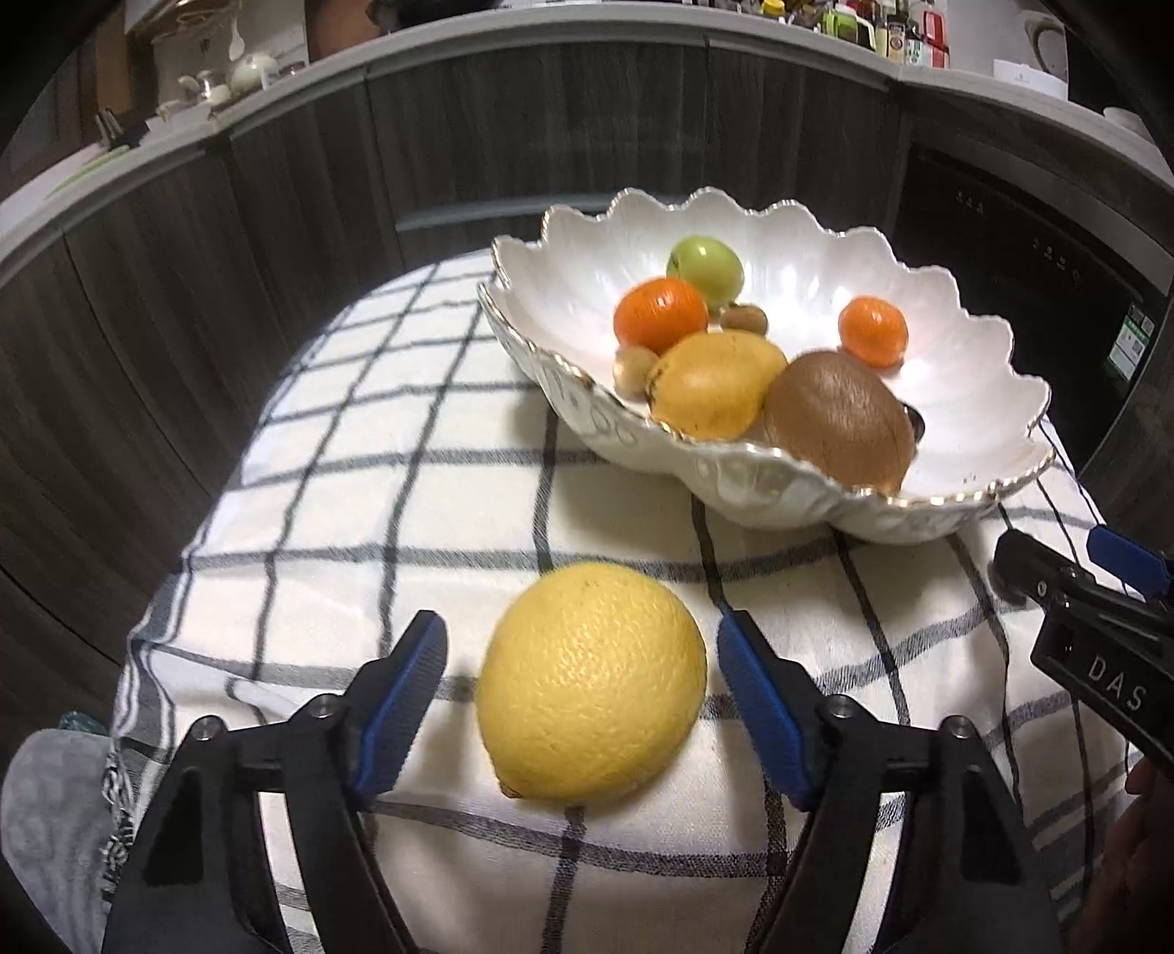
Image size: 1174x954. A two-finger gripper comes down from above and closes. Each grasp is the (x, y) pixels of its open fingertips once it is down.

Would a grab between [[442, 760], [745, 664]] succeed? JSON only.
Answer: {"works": true}

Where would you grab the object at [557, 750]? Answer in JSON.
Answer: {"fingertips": [[451, 700], [733, 688]]}

